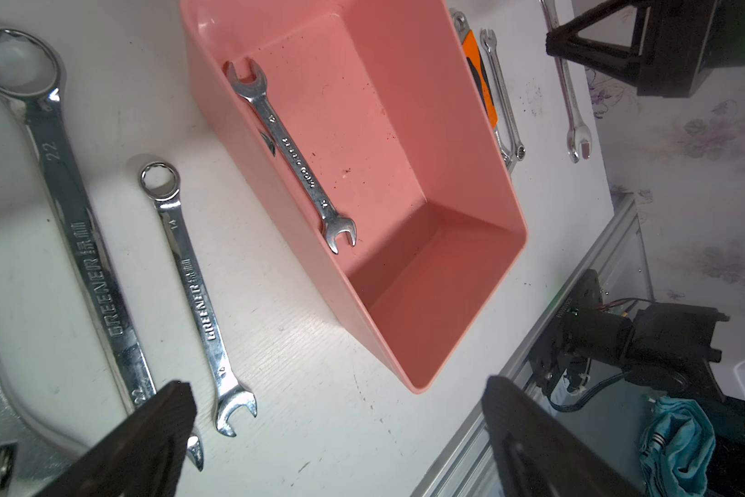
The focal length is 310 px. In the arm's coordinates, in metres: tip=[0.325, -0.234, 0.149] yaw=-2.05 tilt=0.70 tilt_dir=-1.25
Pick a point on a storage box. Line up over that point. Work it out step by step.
Storage box: at (338, 18)
Going straight down, the gripper lands at: (241, 299)
Error right in the image ≈ 0.076 m
Error up in the image ≈ 0.206 m
Image right, in the arm's axes = (cos(yaw), sin(yaw)) = (cos(-2.05), sin(-2.05)) = (-0.461, -0.887)
Image up, in the arm's axes = (-sin(yaw), cos(yaw)) = (0.887, -0.461)
Move = error right × image right + error up × image up = 0.076 × (-0.461, -0.887) + 0.206 × (0.887, -0.461) = (0.148, -0.162) m
Target = tip + move = (0.325, -0.234) + (0.148, -0.162) = (0.473, -0.396) m
Distance to move = √(0.148² + (-0.162)²) = 0.219 m
Lined up already (within 0.02 m)? 0.219 ≥ 0.02, so no
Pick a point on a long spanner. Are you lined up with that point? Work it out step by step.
Long spanner: at (164, 193)
Going straight down, the gripper lands at: (241, 299)
Error right in the image ≈ -0.046 m
Error up in the image ≈ 0.067 m
Image right, in the arm's axes = (cos(yaw), sin(yaw)) = (cos(-2.05), sin(-2.05)) = (-0.461, -0.887)
Image up, in the arm's axes = (-sin(yaw), cos(yaw)) = (0.887, -0.461)
Move = error right × image right + error up × image up = -0.046 × (-0.461, -0.887) + 0.067 × (0.887, -0.461) = (0.081, 0.010) m
Target = tip + move = (0.325, -0.234) + (0.081, 0.010) = (0.406, -0.224) m
Distance to move = √(0.081² + 0.010²) = 0.082 m
Lined up (within 0.02 m)? 0.082 ≥ 0.02, so no
